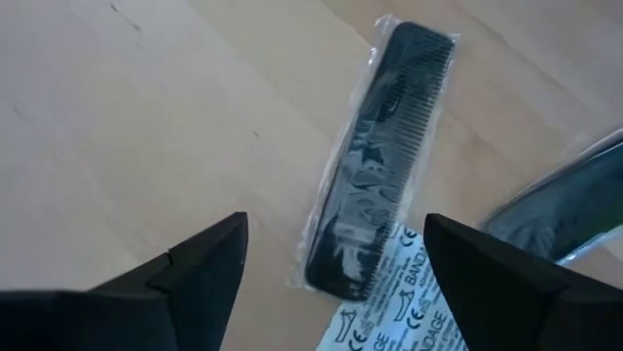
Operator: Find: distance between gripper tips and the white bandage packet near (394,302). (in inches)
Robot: 1.7
